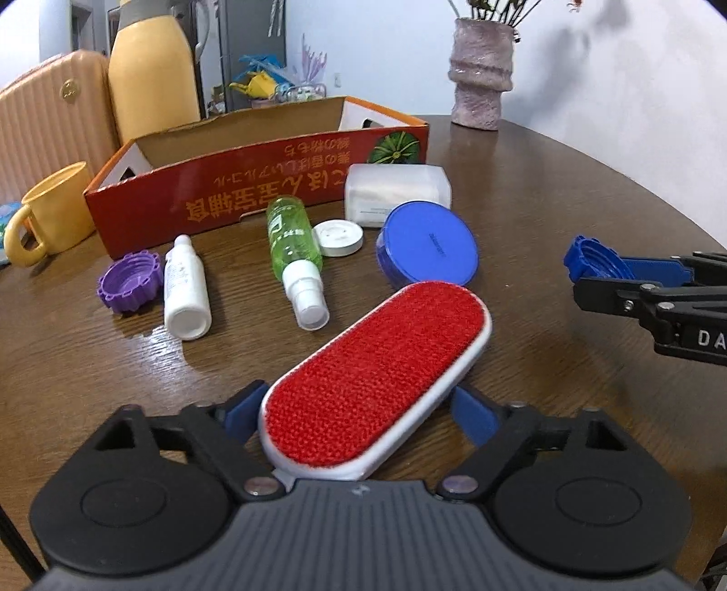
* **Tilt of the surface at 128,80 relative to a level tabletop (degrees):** 86
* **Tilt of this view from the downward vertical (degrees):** 48
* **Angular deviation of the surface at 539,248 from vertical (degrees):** 90
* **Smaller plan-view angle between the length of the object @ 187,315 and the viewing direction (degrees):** 23
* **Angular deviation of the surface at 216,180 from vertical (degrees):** 3
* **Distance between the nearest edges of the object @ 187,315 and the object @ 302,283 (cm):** 4
